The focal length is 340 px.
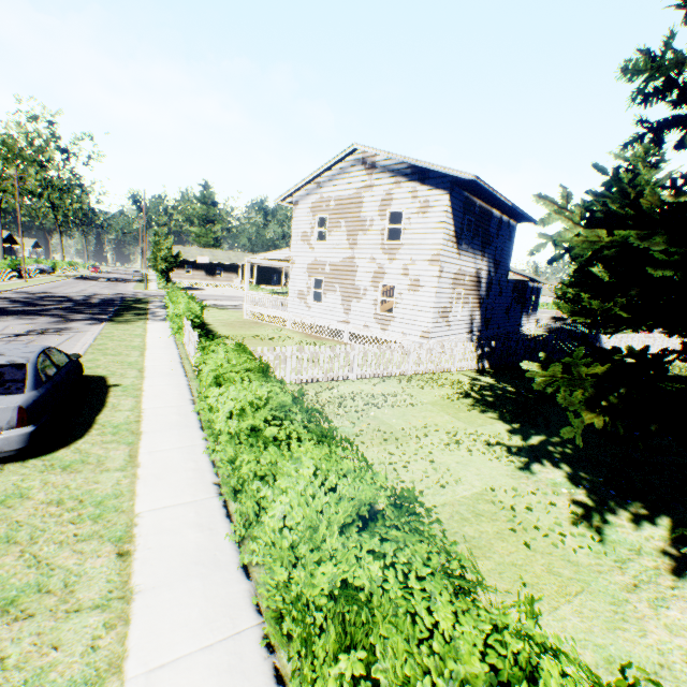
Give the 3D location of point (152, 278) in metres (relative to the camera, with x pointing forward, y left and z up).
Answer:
(74.75, 41.46, 14.13)

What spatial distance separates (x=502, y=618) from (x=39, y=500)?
6.00 metres

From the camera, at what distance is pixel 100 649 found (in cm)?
307

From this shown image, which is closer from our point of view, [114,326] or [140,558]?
[140,558]

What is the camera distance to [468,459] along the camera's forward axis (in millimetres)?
7262

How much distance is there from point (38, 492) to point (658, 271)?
29.2ft

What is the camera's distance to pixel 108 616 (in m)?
3.37

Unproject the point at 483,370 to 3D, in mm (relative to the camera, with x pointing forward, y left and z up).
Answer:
(15406, -6283, -1228)

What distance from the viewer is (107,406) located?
8.16 meters

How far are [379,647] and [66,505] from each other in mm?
5192

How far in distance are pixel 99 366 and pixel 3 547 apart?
821 cm

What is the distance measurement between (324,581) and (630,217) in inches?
289

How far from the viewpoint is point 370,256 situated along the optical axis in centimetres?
1772

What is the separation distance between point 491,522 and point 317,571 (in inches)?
169

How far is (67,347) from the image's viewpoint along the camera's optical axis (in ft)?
44.4

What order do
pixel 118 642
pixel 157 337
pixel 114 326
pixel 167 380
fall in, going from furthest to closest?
pixel 114 326
pixel 157 337
pixel 167 380
pixel 118 642

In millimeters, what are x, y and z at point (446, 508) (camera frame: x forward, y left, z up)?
(5613, -1675, -2693)

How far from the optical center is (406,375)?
13555mm

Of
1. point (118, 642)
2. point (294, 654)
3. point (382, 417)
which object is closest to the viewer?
point (294, 654)

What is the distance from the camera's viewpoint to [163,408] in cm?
831

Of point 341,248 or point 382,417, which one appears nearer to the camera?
point 382,417

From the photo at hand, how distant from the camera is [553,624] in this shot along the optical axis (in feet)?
12.4

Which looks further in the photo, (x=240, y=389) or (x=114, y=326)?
(x=114, y=326)
